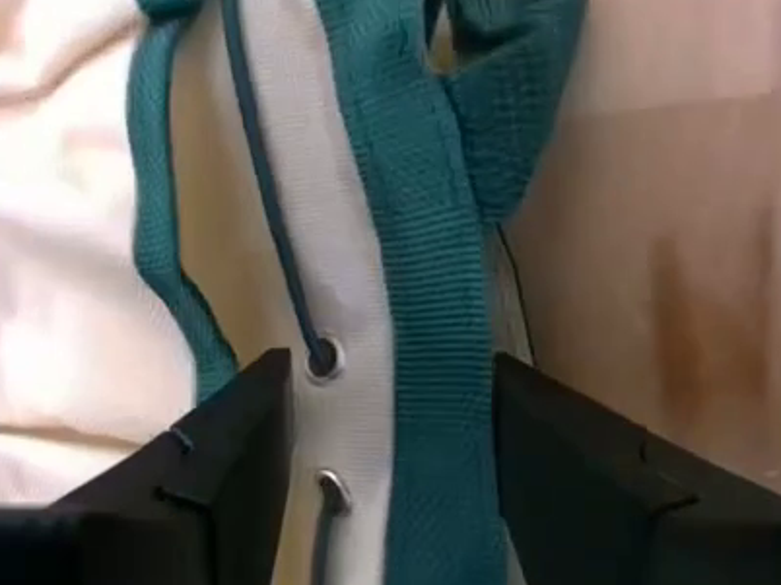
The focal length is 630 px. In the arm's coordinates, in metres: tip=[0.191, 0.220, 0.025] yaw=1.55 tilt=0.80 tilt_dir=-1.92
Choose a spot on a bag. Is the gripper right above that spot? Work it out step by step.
Bag: at (204, 181)
Spot straight below the gripper: (394, 378)
Error right in the picture: about -0.029 m
Error up in the picture: about 0.033 m
Picture right, in the arm's axes = (cos(yaw), sin(yaw)) = (cos(1.55), sin(1.55)) = (0.021, 1.000)
Picture up, in the arm's axes = (-sin(yaw), cos(yaw)) = (-1.000, 0.021)
Move = error right * picture right + error up * picture up = -0.029 * (0.021, 1.000) + 0.033 * (-1.000, 0.021) = (-0.034, -0.028) m
New position = tip + move = (0.191, 0.220) + (-0.034, -0.028) = (0.157, 0.192) m
Length of the move = sqrt((-0.034)^2 + (-0.028)^2) = 0.044 m
Lined up (within 0.02 m)? 0.044 >= 0.02, so no
